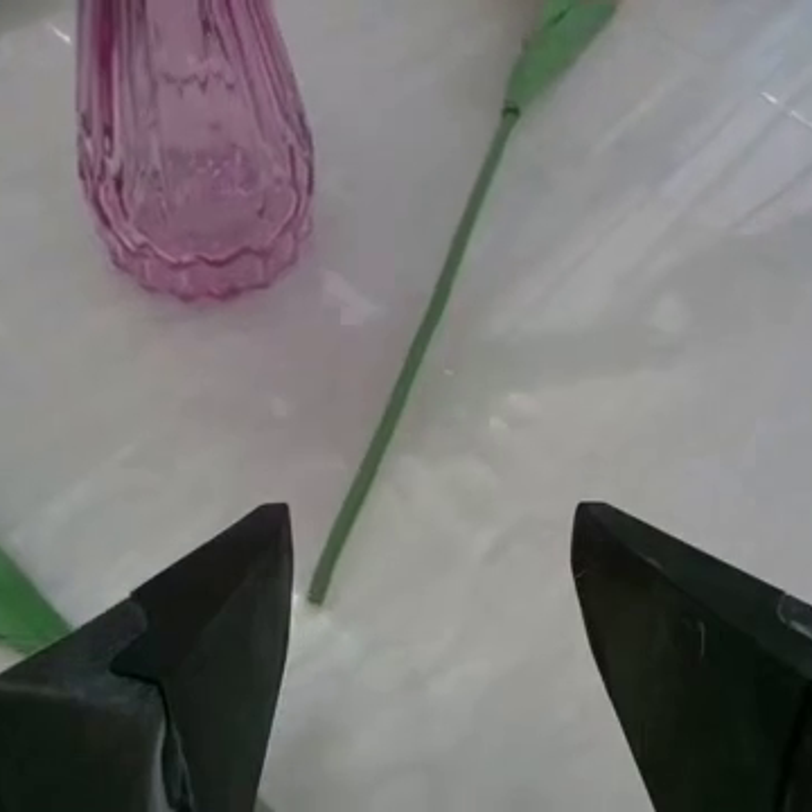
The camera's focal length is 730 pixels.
To keep the pink vase in view, which half of the photo should you cover, the right or left?
right
Which direction, left or right, do you sweep the pink vase to get it farther from the gripper, as the camera sees it?
left
